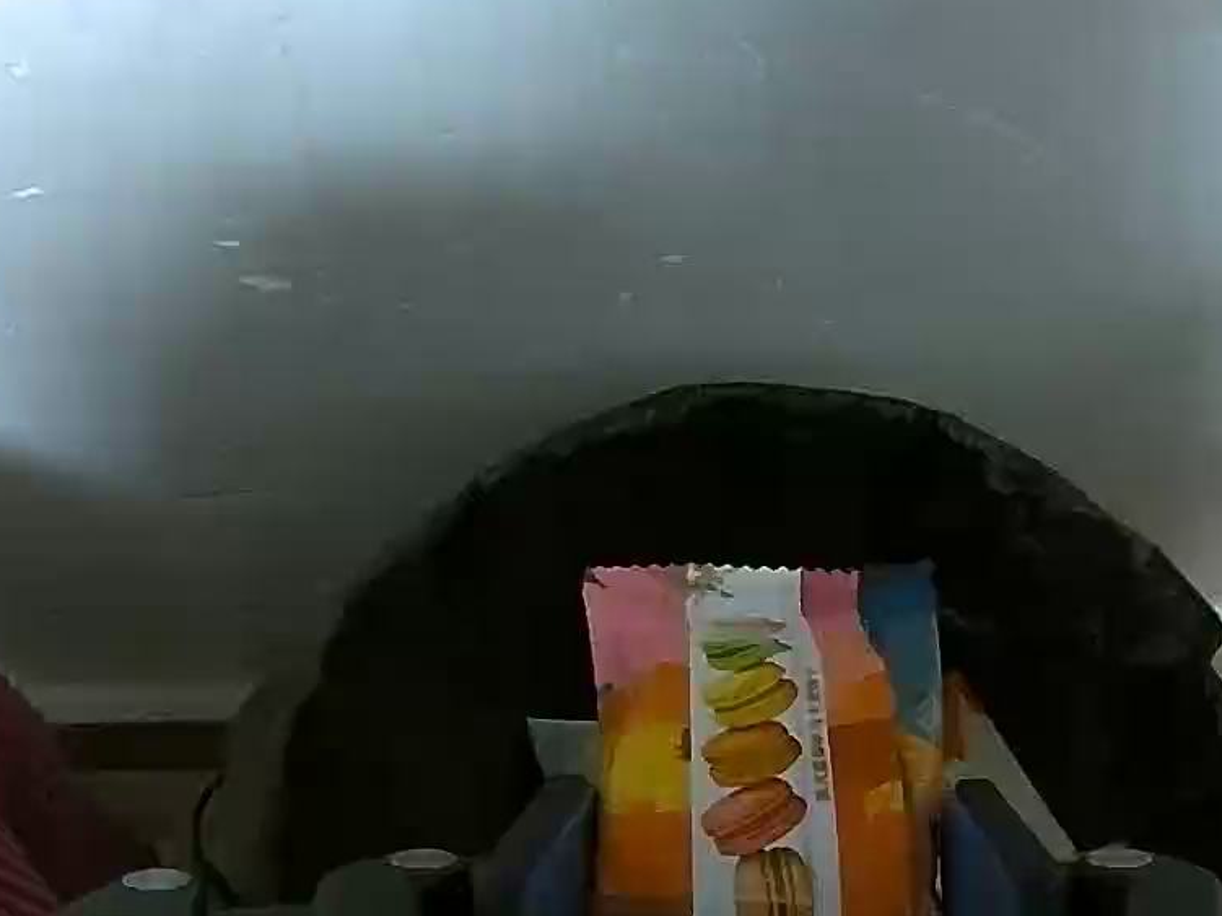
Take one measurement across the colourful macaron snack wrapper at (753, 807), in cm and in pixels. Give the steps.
Real size ≈ 3.9 cm
Opposite edges: (602, 800), (934, 816)
Size in pixels = √((934 − 602)² + (816 − 800)²) = 332 px
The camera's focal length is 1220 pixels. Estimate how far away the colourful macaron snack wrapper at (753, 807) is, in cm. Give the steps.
Distance from the camera = focal length × real size / size in pixels = 1220 × 3.9 / 332 = 14.3 cm
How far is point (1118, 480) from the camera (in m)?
0.493
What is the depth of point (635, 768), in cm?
14.3
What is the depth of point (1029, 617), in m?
0.383
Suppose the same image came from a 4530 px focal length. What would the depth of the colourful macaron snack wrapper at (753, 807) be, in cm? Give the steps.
Distance from the camera = focal length × real size / size in pixels = 4530 × 3.9 / 332 = 53.2 cm
